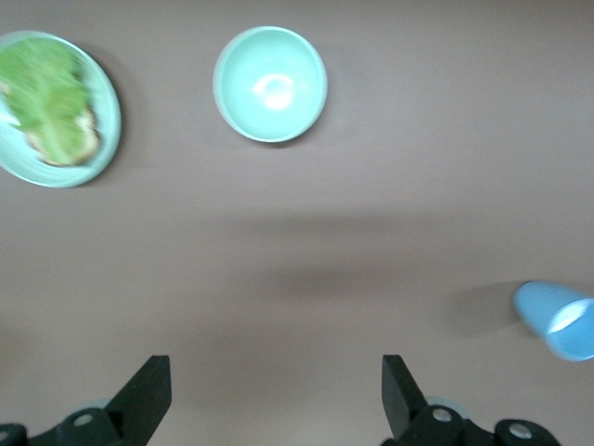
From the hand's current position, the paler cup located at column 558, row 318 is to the right.
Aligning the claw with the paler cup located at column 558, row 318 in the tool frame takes 32.5 centimeters right and 7.3 centimeters down.
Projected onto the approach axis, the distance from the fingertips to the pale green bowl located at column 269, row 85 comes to 33.5 centimeters.
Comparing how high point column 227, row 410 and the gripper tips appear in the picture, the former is lower.
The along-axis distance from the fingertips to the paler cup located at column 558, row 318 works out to 26.6 centimeters.
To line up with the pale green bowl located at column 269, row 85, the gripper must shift left.
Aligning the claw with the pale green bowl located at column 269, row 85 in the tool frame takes 3.1 centimeters left and 22.3 centimeters up.
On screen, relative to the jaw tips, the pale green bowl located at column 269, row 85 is higher.
